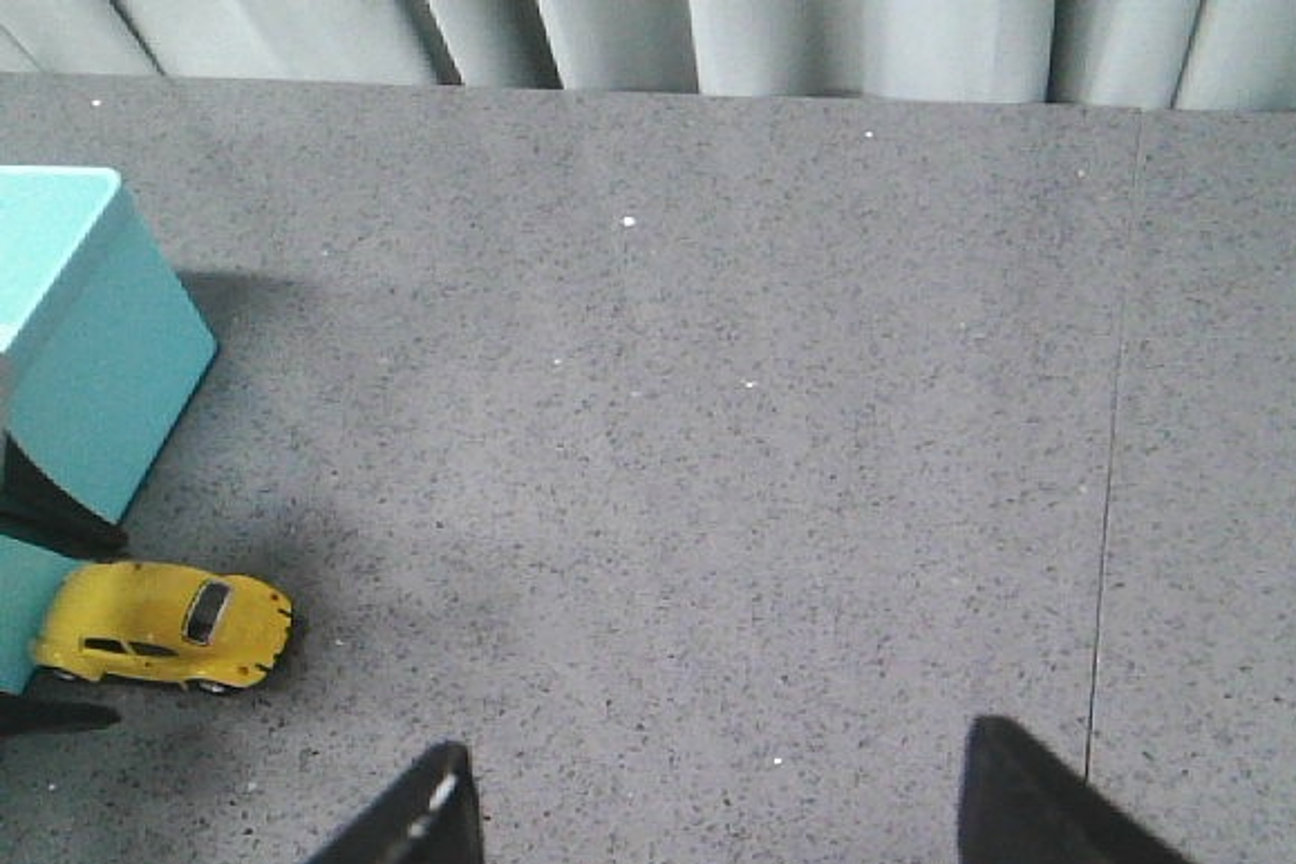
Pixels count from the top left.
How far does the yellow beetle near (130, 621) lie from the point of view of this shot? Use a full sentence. The distance from the camera to the yellow beetle near (130, 621) is 43.0 centimetres.
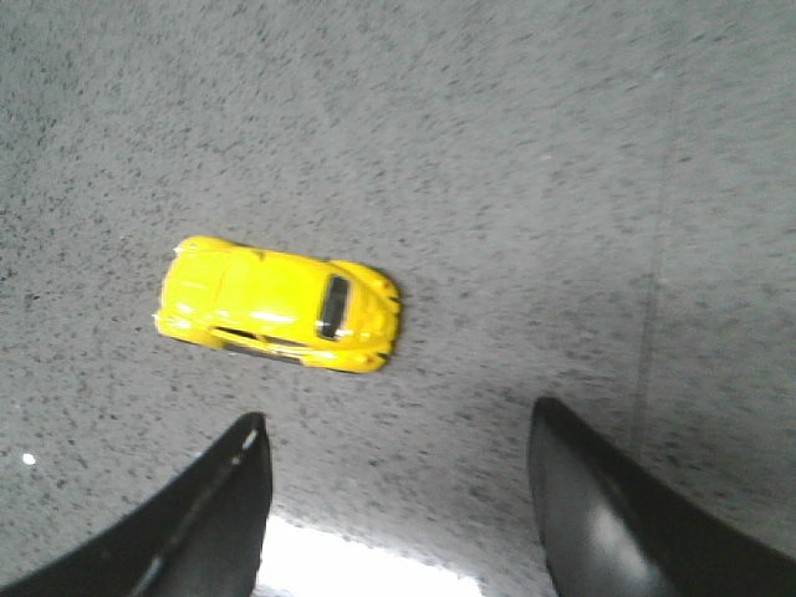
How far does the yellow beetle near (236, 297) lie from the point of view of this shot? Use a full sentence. The distance from the camera to the yellow beetle near (236, 297) is 24.9 centimetres.
